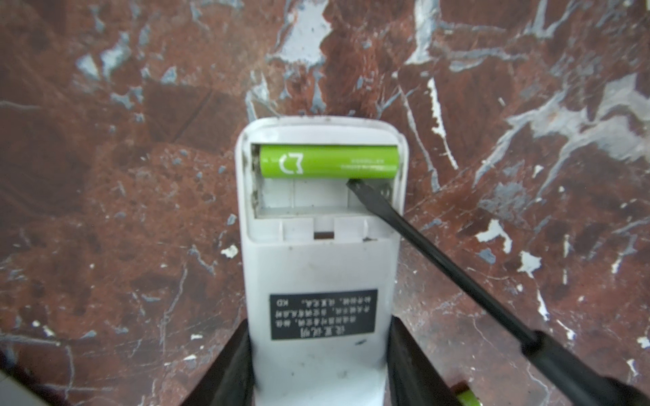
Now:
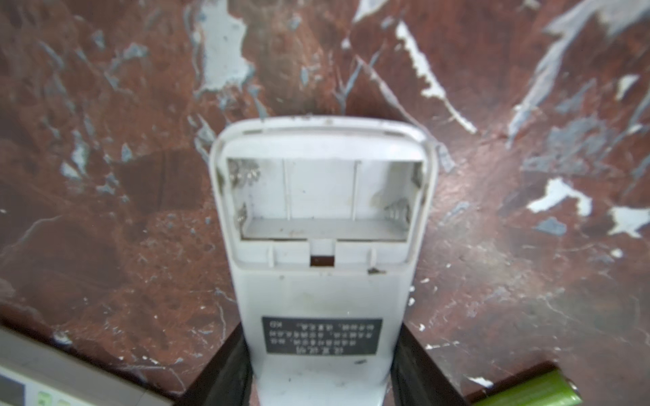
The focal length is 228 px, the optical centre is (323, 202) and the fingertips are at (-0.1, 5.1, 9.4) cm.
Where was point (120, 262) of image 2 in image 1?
[86, 184]
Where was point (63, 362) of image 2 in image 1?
out of view
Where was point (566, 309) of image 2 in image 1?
[484, 330]
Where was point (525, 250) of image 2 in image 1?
[468, 271]
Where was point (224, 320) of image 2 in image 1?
[182, 288]
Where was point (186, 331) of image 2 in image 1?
[123, 293]
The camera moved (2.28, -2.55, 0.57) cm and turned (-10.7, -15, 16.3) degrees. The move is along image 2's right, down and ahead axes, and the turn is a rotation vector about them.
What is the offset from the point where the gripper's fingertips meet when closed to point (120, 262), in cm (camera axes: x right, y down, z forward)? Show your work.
In image 1: (86, 184)
Lens distortion: small, but non-square pixels can throw off triangulation
Depth ≈ 9.6 cm
Right of the camera = (x − centre x) × depth / focal length = (120 − 323) × 9.6 / 228 = -8.5 cm
Down from the camera = (y − centre y) × depth / focal length = (262 − 202) × 9.6 / 228 = 2.5 cm
From the fingertips = (right, down, depth) − fingertips = (-8.5, 2.5, 9.6) − (-0.1, 5.1, 9.4) = (-8.4, -2.6, 0.2) cm
Between the fingers? no
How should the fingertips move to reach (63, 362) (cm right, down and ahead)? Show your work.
In image 1: out of view, so can't triangulate
Depth ≈ 12.1 cm
Right of the camera ≈ -13.9 cm
Down from the camera ≈ 8.0 cm
From the fingertips = (right, down, depth) − fingertips = (-13.9, 8.0, 12.1) − (-0.1, 5.1, 9.4) = (-13.8, 2.9, 2.7) cm
Between the fingers? no
